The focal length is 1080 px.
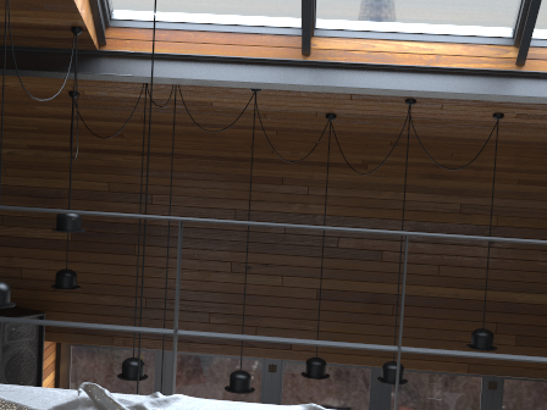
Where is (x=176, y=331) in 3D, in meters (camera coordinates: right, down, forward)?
(-0.41, 0.53, 4.52)

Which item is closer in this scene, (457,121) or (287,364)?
(457,121)

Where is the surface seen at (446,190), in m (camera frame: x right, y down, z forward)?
(1.39, -0.11, 8.79)

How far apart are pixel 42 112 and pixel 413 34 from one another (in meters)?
2.91

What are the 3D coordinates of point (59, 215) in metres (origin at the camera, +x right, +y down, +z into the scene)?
(-1.31, 0.06, 6.56)

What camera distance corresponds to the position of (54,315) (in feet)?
30.3

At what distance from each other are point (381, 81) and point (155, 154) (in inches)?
102

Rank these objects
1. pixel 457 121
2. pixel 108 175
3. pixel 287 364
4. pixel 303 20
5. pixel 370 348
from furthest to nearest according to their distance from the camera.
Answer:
pixel 287 364, pixel 108 175, pixel 457 121, pixel 303 20, pixel 370 348

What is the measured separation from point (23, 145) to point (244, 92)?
92.9 inches

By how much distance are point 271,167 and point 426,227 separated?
1382mm

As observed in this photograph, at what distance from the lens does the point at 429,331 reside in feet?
29.7

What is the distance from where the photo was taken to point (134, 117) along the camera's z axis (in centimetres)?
796

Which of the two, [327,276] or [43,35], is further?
[327,276]

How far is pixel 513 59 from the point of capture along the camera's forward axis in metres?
6.68

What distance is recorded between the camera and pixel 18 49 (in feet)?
22.5

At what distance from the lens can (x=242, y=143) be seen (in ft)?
27.4

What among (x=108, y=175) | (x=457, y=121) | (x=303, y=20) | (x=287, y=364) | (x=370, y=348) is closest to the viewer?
(x=370, y=348)

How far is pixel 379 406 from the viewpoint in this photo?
9599 mm

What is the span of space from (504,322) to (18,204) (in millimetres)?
4188

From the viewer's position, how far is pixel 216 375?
31.8 ft

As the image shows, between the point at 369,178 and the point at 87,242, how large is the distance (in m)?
2.45

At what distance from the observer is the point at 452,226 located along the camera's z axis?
8949mm

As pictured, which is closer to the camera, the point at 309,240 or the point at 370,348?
the point at 370,348
